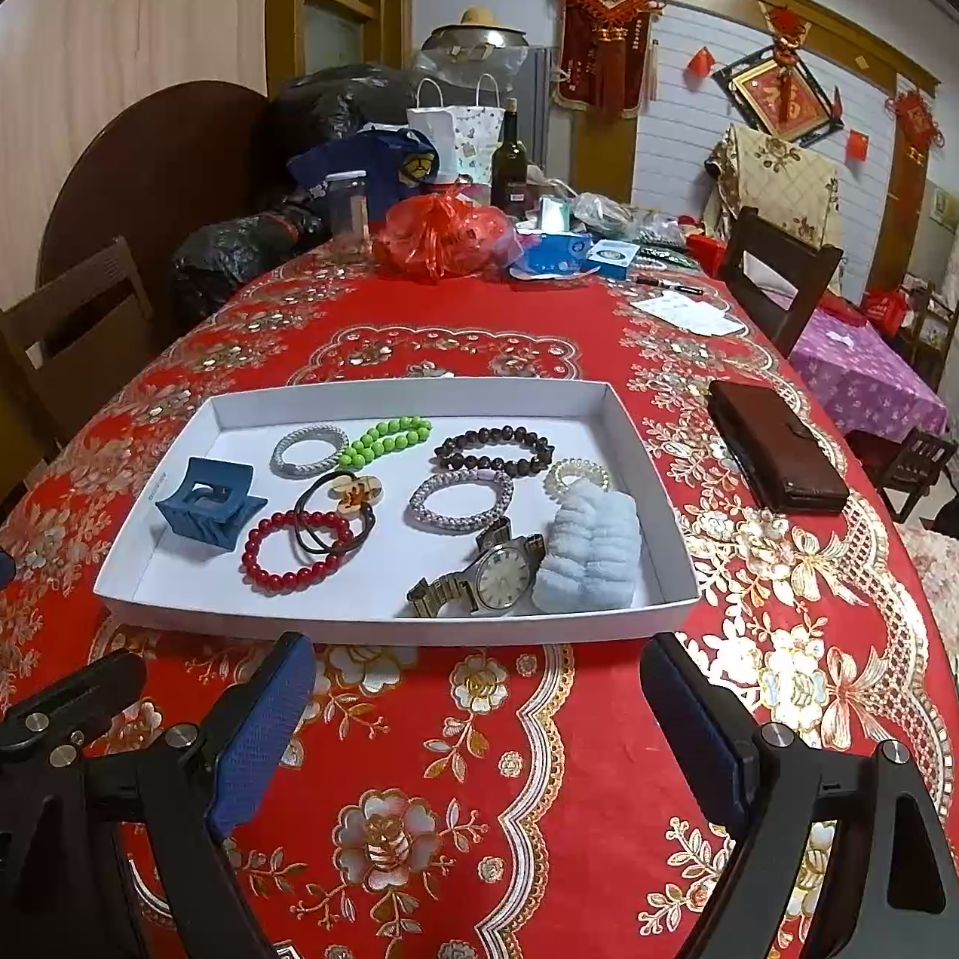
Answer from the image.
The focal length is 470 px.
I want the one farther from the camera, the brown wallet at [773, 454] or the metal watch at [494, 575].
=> The brown wallet
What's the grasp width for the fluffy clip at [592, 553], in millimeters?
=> 49 millimeters
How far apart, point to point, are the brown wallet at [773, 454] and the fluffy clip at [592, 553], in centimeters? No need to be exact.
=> 22 centimeters
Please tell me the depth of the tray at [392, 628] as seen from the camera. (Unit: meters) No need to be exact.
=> 0.21 meters
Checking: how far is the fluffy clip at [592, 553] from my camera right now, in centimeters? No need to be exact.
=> 22 centimeters
